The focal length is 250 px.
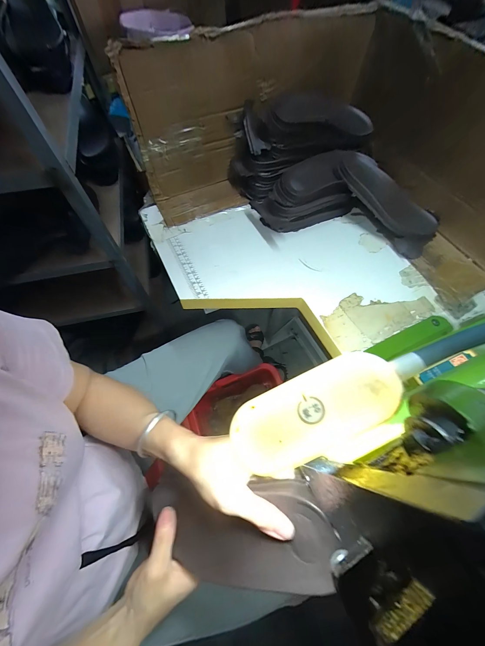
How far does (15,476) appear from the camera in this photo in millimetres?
202

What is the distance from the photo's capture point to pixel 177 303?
1160 millimetres

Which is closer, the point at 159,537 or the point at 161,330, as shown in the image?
the point at 159,537

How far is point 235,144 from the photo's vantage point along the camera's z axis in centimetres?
54.3

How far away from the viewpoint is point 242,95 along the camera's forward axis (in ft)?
1.607

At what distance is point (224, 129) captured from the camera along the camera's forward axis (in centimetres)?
51.0

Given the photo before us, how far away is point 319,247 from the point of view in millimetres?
528

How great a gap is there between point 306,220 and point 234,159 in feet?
0.700

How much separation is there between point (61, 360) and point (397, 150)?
728 mm

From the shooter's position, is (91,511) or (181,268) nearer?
(91,511)

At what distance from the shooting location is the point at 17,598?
211mm

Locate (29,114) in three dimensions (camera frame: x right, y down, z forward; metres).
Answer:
(-0.308, -0.302, 0.361)

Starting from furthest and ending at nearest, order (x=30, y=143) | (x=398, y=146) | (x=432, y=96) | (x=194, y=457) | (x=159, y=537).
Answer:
(x=398, y=146) > (x=432, y=96) > (x=30, y=143) > (x=159, y=537) > (x=194, y=457)

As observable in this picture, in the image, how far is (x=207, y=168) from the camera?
543 mm

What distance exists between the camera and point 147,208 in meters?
0.540

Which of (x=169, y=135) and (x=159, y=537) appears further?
(x=169, y=135)

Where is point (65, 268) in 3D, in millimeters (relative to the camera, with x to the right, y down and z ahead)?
(-449, -140, 633)

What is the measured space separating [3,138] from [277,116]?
1.616 feet

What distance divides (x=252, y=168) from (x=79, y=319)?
694 mm

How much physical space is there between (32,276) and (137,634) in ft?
2.328

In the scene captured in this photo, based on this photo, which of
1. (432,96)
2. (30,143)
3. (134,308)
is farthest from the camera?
(134,308)

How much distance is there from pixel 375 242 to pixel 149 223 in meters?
0.479

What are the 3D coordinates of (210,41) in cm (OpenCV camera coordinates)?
(-5.6, -49.5, 43.8)
